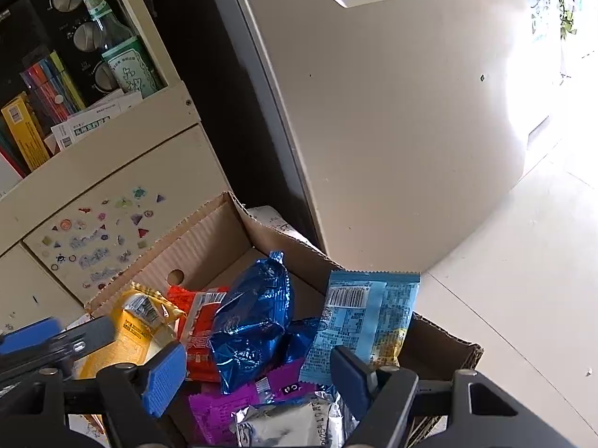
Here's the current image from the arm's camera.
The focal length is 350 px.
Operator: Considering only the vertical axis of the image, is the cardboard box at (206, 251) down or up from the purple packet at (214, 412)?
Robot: up
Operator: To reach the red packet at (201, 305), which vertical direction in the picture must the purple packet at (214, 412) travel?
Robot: up
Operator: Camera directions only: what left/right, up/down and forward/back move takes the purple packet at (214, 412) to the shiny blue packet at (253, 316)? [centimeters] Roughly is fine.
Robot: right 3 centimetres, up 7 centimetres, back 0 centimetres
